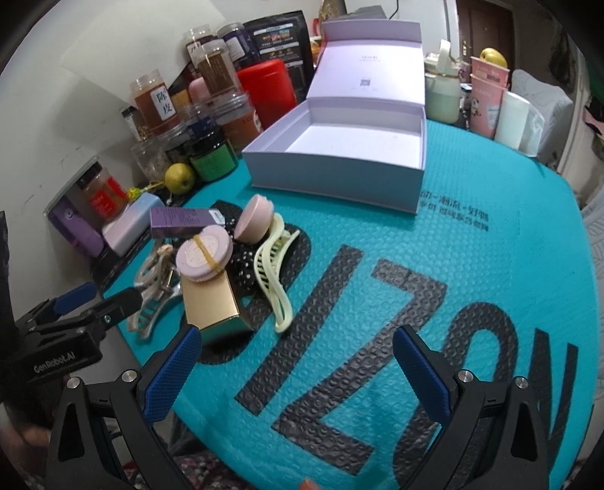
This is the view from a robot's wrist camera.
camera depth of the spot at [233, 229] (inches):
9.5
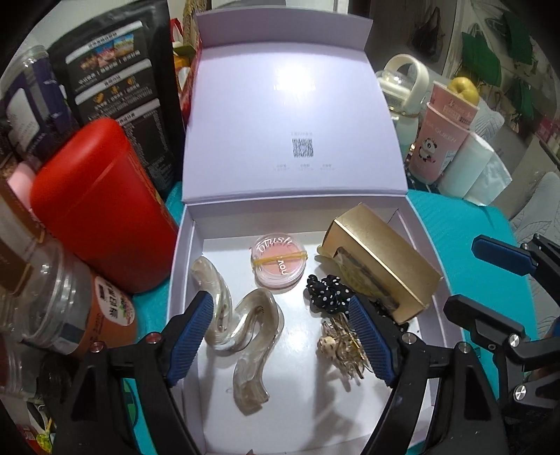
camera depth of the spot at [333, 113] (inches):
7.4
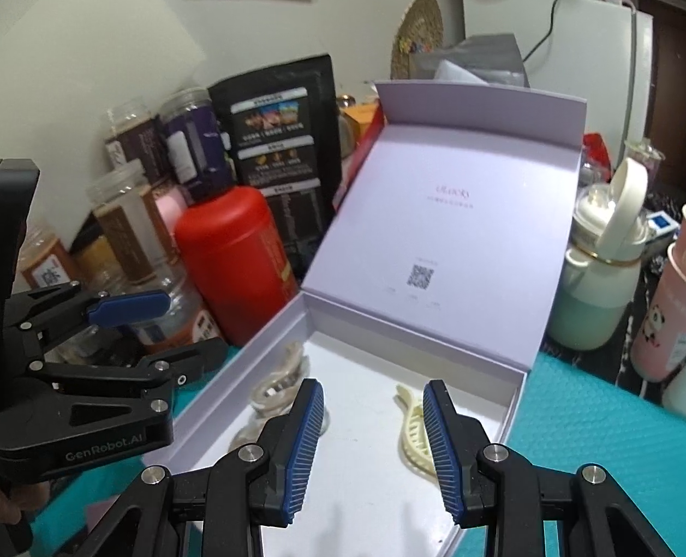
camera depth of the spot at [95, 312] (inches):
6.2
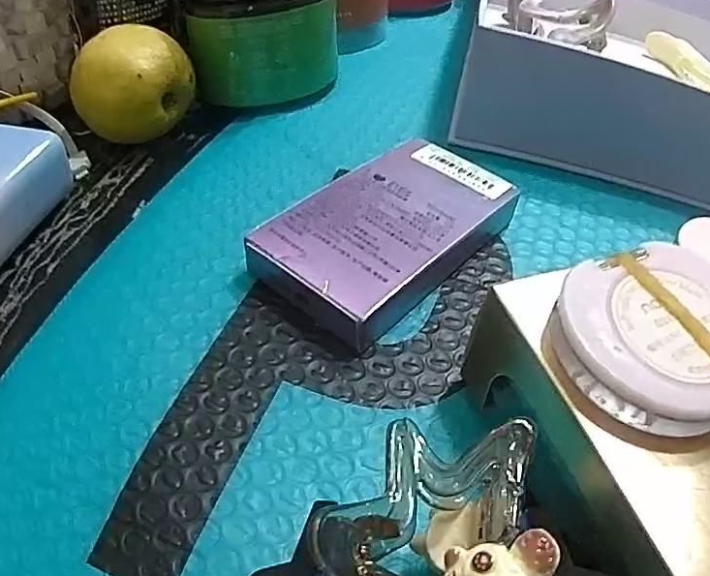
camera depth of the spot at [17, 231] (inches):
7.9
